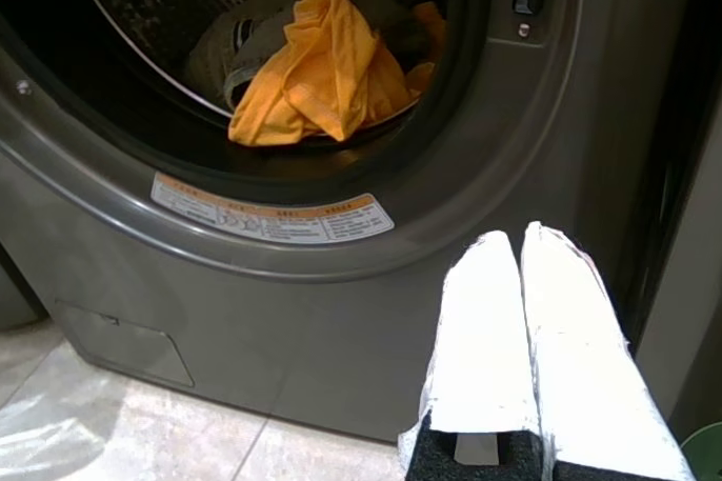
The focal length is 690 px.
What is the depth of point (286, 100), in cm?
63.8
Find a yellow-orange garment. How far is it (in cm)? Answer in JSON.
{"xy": [329, 84], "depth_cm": 62.9}
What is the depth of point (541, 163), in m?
0.492
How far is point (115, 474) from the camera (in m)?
0.813
